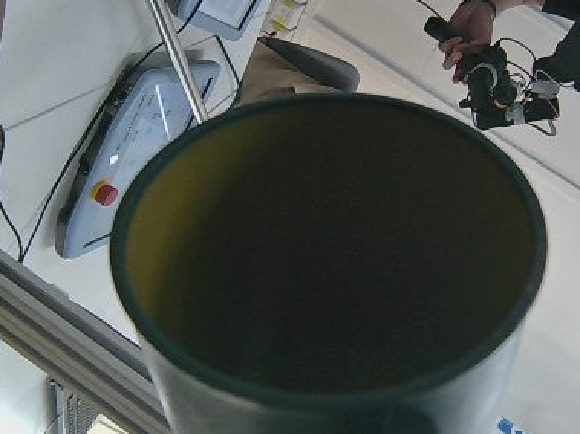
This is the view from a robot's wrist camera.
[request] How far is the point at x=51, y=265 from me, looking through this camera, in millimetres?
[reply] The depth is 1033 millimetres.
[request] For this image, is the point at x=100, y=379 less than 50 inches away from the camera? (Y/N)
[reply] Y
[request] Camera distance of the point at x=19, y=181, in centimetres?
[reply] 83.1 centimetres, roughly.
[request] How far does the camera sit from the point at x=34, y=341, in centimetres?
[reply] Estimated at 58.4 centimetres.
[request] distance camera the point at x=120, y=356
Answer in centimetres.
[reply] Estimated at 56.7 centimetres.
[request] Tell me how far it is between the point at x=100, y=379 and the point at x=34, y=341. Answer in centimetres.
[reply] Looks like 6.4 centimetres.
